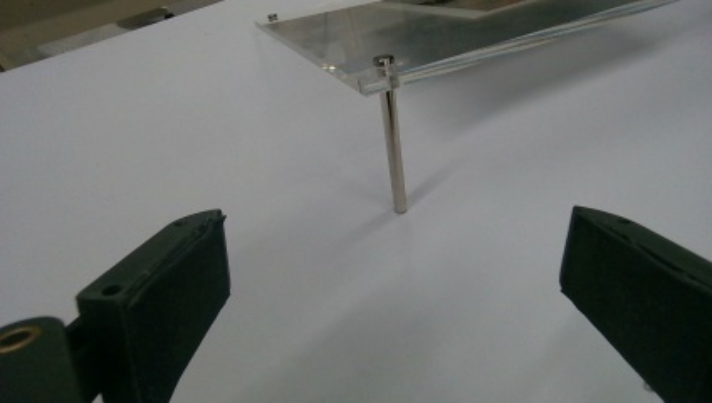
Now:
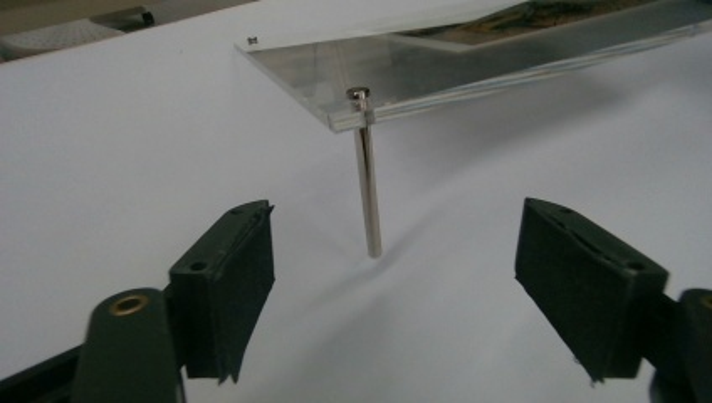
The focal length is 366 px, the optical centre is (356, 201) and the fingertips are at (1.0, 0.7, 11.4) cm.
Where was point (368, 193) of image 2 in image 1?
[393, 152]
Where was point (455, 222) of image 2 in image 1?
[477, 171]
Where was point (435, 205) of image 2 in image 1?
[457, 156]
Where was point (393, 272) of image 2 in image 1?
[417, 221]
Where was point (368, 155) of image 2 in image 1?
[393, 115]
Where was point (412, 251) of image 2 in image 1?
[435, 200]
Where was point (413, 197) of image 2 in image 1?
[435, 149]
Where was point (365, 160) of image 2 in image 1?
[390, 120]
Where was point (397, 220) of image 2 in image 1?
[419, 169]
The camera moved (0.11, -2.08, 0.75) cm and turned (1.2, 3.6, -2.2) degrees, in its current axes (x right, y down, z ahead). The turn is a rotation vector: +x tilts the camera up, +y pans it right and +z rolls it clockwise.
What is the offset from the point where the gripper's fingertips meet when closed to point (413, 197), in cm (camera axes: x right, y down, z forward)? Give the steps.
Match in image 1: (435, 149)
Lens distortion: small
Without the rotation = (435, 149) rotated by (-1.2, -3.6, 2.2) degrees = (413, 160)
Disparity in y = 160 - 197 = -37 px
Pixels from centre = 160 - 201 = -41 px
Depth = (focal length * move down - pixels from centre * move ahead) / disparity = (366 * (-2.08) - (-41) * 0.75) / (-37) = (-761.28 - (-30.75)) / (-37) = -730.53 / (-37) = 19.7 cm
Right of the camera = (x - centre x) * depth / focal length = (413 - 356) * 19.7 / 366 = 3.1 cm
Down from the camera = (y - centre y) * depth / focal length = (197 - 201) * 19.7 / 366 = -0.2 cm
Offset = (right, down, depth) - fingertips = (3.1, -0.2, 19.7) - (1.0, 0.7, 11.4) = (2.1, -0.9, 8.3) cm
Is that point where the fingertips would close? no
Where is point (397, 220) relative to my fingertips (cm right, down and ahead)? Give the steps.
Match in image 1: (419, 169)
Lens distortion: small
Without the rotation = (419, 169) rotated by (-1.2, -3.6, 2.2) degrees = (396, 179)
Disparity in y = 179 - 220 = -41 px
Pixels from centre = 179 - 201 = -22 px
Depth = (focal length * move down - pixels from centre * move ahead) / disparity = (366 * (-2.08) - (-22) * 0.75) / (-41) = (-761.28 - (-16.5)) / (-41) = -744.78 / (-41) = 18.2 cm
Right of the camera = (x - centre x) * depth / focal length = (397 - 356) * 18.2 / 366 = 2.0 cm
Down from the camera = (y - centre y) * depth / focal length = (220 - 201) * 18.2 / 366 = 0.9 cm
Offset = (right, down, depth) - fingertips = (2.0, 0.9, 18.2) - (1.0, 0.7, 11.4) = (1.0, 0.2, 6.8) cm
Is that point where the fingertips would close? no
